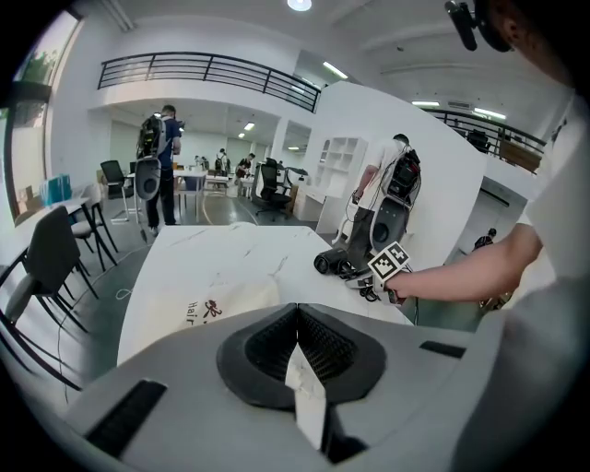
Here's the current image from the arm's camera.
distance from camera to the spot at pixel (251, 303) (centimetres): 24
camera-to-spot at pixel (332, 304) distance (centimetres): 35
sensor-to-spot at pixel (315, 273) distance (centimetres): 46
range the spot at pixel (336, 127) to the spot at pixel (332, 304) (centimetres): 371
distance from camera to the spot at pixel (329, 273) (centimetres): 45
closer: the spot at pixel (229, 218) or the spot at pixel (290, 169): spot at pixel (229, 218)
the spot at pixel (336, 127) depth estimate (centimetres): 271
